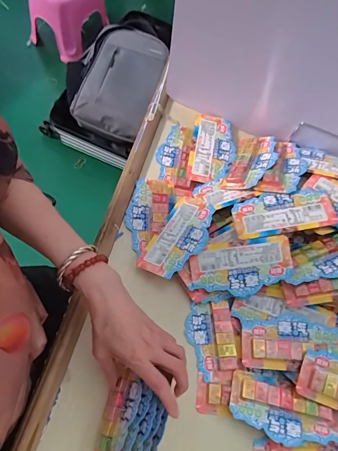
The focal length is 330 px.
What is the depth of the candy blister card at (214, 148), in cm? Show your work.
Edge pixels: (204, 115), (204, 182)
Real size ≈ 12.1 cm
Apparent size = 182 - 115 = 67 px
Distance from the camera = focal length * real size / apparent size = 330 * 12.1 / 67 = 59.6 cm
